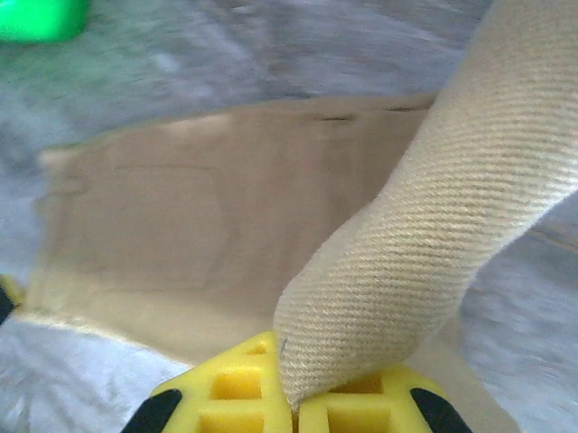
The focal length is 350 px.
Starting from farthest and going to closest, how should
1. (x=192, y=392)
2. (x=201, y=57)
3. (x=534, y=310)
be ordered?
(x=201, y=57)
(x=534, y=310)
(x=192, y=392)

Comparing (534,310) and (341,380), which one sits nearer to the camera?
(341,380)

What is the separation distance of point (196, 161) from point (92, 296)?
0.639 feet

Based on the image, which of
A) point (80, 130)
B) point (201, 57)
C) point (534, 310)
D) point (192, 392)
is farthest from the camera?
point (80, 130)

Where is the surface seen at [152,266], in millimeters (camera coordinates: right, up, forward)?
(-142, -51, 362)

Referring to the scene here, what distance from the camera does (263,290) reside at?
32.2cm

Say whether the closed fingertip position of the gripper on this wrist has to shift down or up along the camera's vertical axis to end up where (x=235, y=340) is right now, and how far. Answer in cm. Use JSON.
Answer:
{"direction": "down", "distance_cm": 8.0}

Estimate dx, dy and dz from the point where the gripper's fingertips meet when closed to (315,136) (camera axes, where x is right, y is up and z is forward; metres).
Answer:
(0.021, 0.105, 0.213)

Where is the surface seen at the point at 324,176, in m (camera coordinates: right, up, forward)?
(0.030, 0.035, 0.304)

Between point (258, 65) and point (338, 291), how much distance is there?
304 millimetres

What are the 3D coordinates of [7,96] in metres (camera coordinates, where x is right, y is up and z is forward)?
(-0.352, 0.150, 0.435)

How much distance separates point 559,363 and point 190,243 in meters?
0.317

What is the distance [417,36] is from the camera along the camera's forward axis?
0.279m

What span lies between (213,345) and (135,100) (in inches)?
10.44

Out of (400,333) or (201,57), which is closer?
(400,333)

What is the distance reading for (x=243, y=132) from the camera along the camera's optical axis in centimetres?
32.9

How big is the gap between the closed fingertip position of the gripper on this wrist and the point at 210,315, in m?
0.264

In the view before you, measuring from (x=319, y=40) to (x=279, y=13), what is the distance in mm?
48

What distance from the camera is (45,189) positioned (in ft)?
1.359

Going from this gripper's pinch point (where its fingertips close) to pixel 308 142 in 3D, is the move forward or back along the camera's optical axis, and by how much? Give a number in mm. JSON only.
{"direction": "forward", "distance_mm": 215}

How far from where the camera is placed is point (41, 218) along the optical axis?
41.7cm

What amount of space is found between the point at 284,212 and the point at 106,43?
27.9cm

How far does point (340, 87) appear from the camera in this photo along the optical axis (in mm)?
300

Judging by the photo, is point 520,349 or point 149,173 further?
point 149,173

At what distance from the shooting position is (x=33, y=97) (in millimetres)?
420

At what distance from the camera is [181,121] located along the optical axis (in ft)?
1.151

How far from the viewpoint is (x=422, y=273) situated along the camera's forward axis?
6.1 cm
